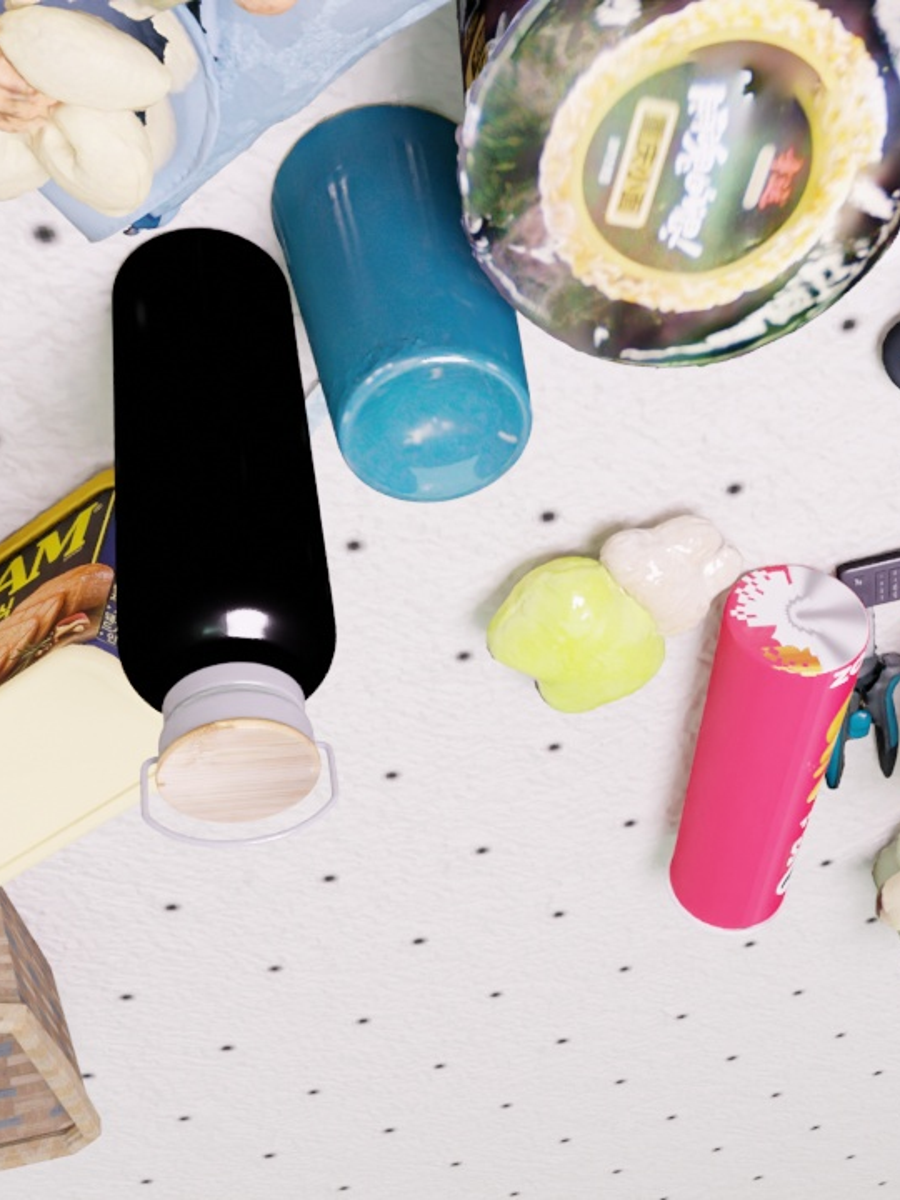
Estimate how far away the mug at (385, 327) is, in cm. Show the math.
Opposite edges: (342, 111), (458, 498)
True size parallel to the image plane ≈ 12.9 cm
Size in the image = √((458 − 342)² + (498 − 111)²) = 404 px
Focal length ≈ 1530 px
Distance = focal length × true size ÷ size in the image = 1530 × 12.9 ÷ 404 = 48.9 cm
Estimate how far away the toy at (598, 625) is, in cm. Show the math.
Opposite edges: (704, 518), (544, 701)
True size parallel to the image plane ≈ 10.8 cm
Size in the image = √((704 − 544)² + (701 − 518)²) = 243 px
Distance = focal length × true size ÷ size in the image = 1530 × 10.8 ÷ 243 = 68.0 cm
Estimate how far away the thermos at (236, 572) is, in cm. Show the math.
Opposite edges: (221, 229), (229, 842)
True size parallel to the image plane ≈ 18.6 cm
Size in the image = √((229 − 221)² + (842 − 229)²) = 613 px
Distance = focal length × true size ÷ size in the image = 1530 × 18.6 ÷ 613 = 46.4 cm
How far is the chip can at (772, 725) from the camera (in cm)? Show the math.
Opposite edges: (816, 569), (695, 918)
True size parallel to the image plane ≈ 18.7 cm
Size in the image = √((816 − 695)² + (918 − 569)²) = 369 px
Distance = focal length × true size ÷ size in the image = 1530 × 18.7 ÷ 369 = 77.5 cm
